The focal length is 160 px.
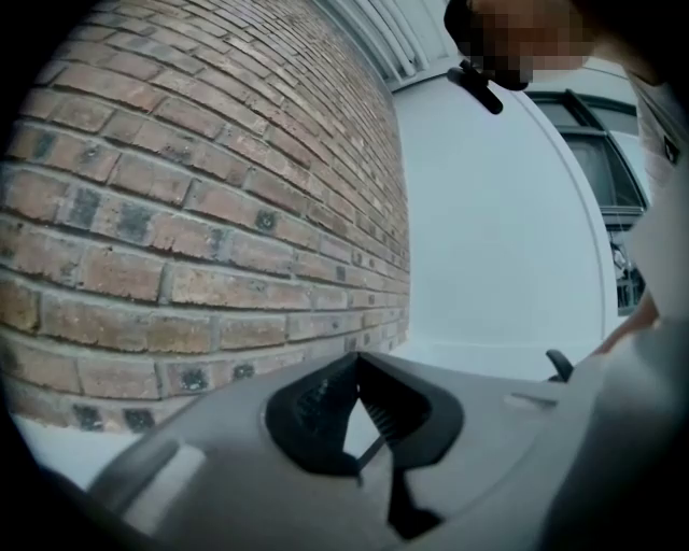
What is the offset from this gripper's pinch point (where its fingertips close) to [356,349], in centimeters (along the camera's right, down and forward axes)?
(1.0, 15.3, 30.6)

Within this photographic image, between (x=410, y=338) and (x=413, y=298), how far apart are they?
0.688ft

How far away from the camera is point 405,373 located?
0.074 m

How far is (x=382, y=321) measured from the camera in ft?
1.800

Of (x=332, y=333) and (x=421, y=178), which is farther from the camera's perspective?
(x=421, y=178)

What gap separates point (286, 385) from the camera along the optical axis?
60mm

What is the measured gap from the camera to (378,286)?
1.752 feet

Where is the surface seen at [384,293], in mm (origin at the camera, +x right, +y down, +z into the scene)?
(123, 72, 569)

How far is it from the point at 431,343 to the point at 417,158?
1144mm

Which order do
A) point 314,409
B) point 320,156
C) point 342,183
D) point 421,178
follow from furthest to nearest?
point 421,178
point 342,183
point 320,156
point 314,409

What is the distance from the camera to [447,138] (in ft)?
2.665

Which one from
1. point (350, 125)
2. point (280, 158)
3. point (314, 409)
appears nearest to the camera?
point (314, 409)

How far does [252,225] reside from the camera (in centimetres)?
21.7

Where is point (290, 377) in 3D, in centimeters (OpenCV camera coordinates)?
(-2.9, 5.0, 6.8)

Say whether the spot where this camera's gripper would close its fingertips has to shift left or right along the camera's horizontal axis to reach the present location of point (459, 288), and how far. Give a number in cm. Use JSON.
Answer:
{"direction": "right", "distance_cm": 52.0}

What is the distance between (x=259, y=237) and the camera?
0.227 m

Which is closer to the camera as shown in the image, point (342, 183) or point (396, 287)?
point (342, 183)

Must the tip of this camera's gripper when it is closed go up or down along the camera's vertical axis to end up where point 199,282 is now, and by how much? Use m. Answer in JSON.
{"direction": "up", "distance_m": 0.042}

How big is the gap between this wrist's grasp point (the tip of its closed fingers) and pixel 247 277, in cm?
19.1

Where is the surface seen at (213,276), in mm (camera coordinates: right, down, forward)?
(-176, 4, 172)

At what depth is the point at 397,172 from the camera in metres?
0.814

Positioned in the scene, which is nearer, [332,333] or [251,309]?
[251,309]

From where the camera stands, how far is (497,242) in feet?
2.050

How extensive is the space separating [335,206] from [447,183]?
0.817 m

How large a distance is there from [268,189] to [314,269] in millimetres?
168

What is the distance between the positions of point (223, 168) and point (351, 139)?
0.443 metres

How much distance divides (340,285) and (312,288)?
0.277 ft
